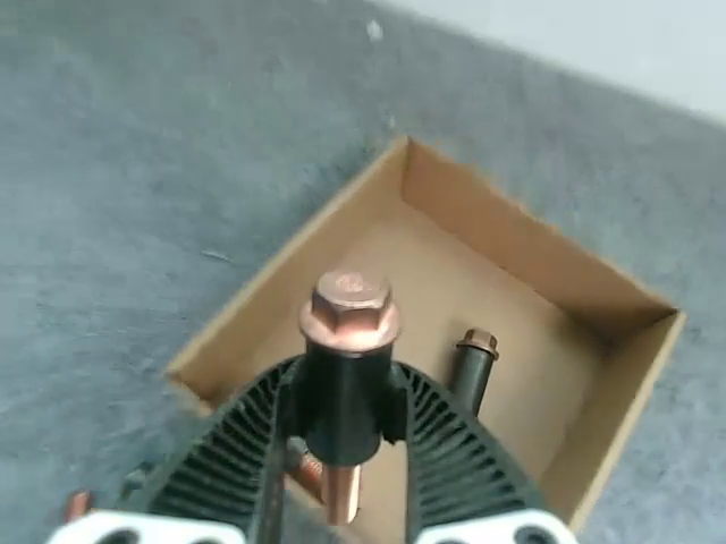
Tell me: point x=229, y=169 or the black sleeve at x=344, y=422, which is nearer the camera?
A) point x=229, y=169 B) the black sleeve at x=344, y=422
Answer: B
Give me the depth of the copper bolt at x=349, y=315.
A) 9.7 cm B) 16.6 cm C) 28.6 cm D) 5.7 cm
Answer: A
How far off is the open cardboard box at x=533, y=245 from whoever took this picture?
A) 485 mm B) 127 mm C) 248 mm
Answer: C
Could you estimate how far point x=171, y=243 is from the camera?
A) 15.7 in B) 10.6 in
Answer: B
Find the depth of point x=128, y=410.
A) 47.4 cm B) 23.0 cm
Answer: B
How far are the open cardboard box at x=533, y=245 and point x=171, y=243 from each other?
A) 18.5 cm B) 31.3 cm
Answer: A
